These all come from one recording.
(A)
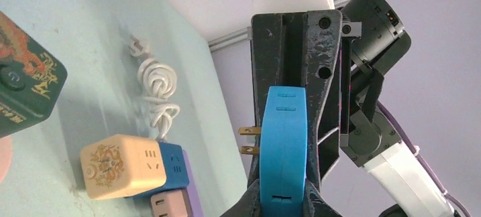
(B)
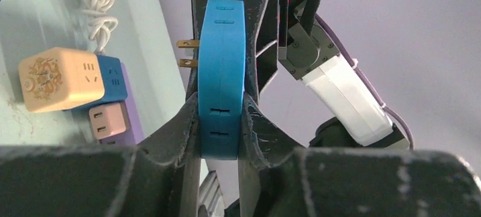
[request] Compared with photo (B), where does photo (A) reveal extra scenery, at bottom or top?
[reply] Top
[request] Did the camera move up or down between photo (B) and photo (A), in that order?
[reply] Up
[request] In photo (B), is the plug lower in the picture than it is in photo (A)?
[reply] No
